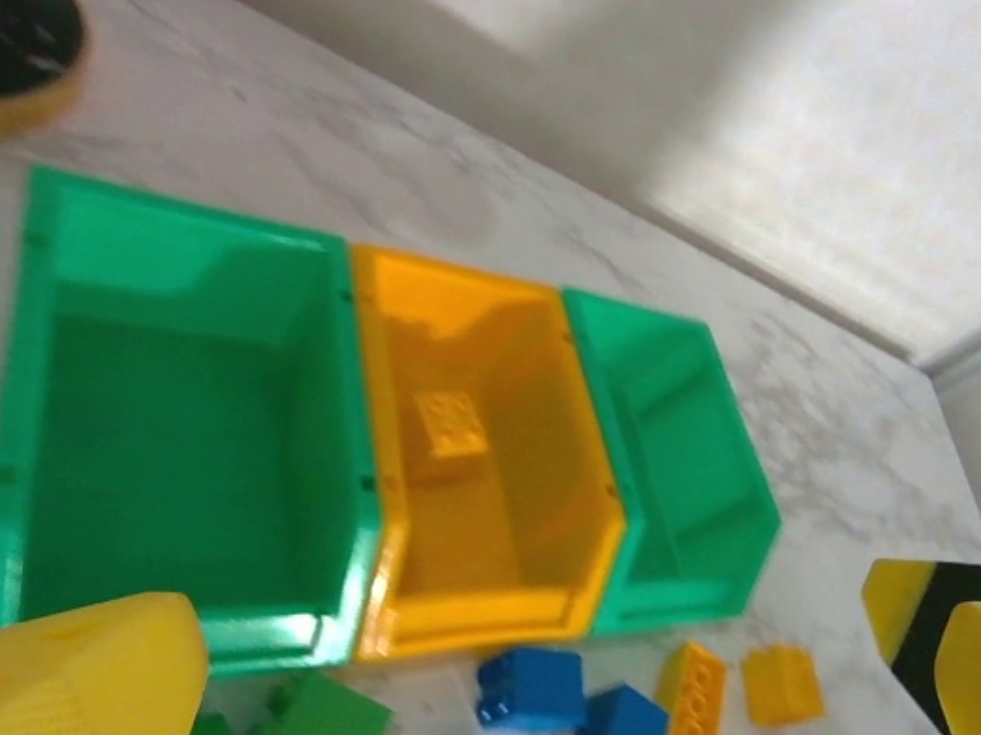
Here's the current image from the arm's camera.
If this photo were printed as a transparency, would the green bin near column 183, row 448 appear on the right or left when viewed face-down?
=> right
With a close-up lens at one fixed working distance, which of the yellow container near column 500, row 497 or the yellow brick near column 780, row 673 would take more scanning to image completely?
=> the yellow container
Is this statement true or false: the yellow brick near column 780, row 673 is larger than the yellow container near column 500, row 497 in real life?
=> false
